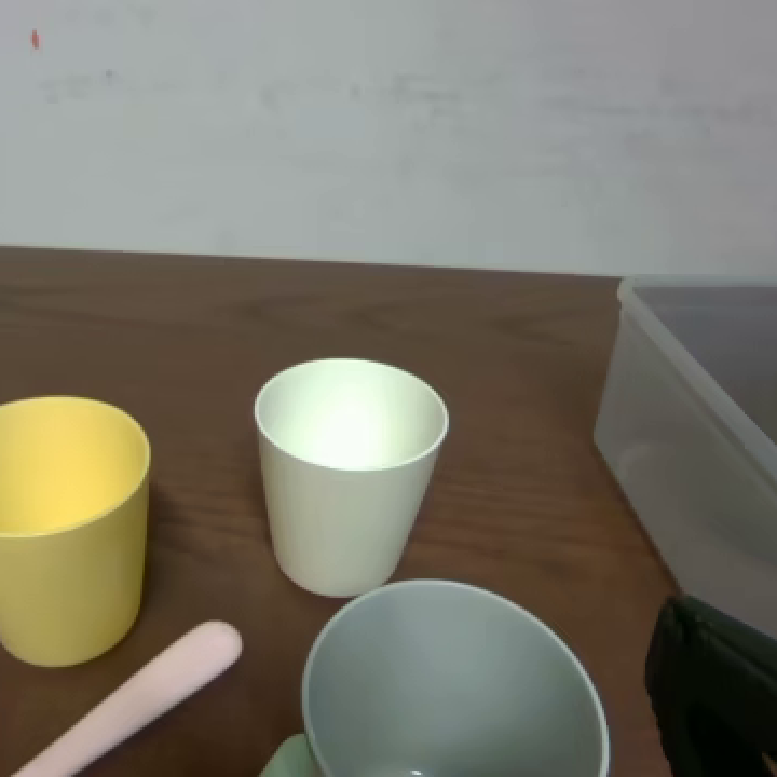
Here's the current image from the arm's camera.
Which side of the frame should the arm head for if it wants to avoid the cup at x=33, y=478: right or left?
right
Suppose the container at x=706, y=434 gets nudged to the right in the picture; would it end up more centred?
no
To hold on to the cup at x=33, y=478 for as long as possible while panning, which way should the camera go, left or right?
left
